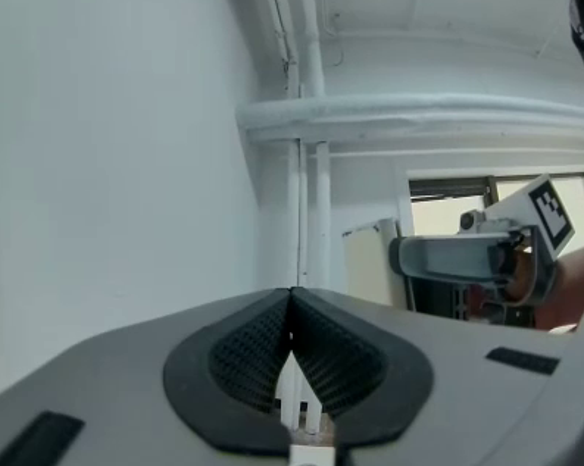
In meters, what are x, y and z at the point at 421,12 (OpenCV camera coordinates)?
(1.221, -1.951, 1.224)

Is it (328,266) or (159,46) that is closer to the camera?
(159,46)

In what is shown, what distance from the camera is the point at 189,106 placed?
0.734m

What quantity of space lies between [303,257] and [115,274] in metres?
1.039

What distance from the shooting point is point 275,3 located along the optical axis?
3.035 ft

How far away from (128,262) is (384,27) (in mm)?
2588

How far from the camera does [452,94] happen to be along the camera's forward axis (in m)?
0.985

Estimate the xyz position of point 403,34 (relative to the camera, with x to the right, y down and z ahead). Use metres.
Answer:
(1.064, -1.788, 1.405)

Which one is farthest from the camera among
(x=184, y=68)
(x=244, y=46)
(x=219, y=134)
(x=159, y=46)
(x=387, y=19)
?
(x=387, y=19)

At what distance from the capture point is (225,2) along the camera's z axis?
2.695ft

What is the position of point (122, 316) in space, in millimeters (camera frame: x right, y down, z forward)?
(-446, 243, 513)

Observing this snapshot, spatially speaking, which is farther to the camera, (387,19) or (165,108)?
(387,19)

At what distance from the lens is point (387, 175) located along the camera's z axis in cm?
157.0

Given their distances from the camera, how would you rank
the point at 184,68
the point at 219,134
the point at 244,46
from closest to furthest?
the point at 184,68 < the point at 219,134 < the point at 244,46

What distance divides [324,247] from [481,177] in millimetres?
1632

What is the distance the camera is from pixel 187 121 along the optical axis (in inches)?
29.25

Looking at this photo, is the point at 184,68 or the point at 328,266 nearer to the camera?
the point at 184,68

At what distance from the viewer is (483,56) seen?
131.0 centimetres

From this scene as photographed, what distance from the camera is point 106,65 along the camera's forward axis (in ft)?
1.176

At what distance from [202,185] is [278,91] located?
121.9cm

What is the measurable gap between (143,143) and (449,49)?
2.544 m

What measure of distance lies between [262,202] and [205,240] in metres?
0.759

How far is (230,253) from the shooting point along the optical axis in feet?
3.834
